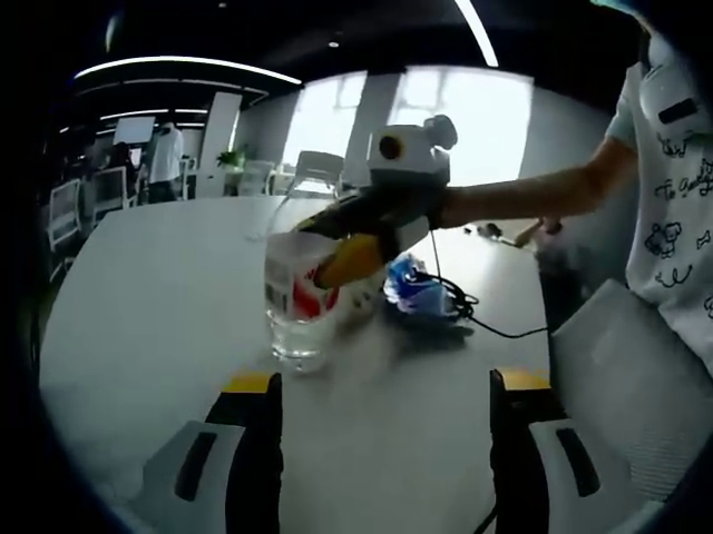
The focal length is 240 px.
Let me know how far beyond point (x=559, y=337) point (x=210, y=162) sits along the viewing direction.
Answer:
Approximately 342.8 cm.
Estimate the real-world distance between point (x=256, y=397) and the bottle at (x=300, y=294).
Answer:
Roughly 8.4 cm in a straight line.
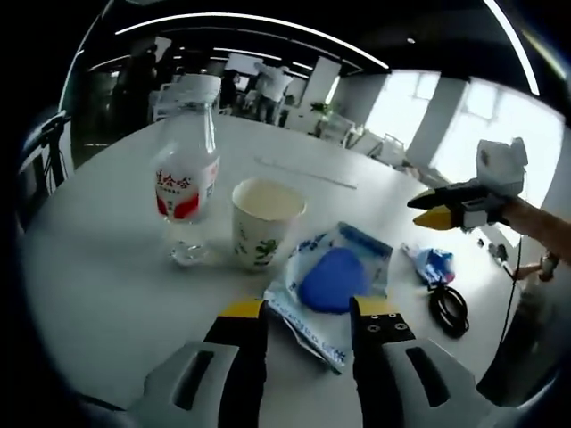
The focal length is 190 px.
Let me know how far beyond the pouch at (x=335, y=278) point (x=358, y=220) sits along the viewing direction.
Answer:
Approximately 15.7 cm.
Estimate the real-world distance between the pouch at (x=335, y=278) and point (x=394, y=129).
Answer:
Roughly 377.3 cm in a straight line.
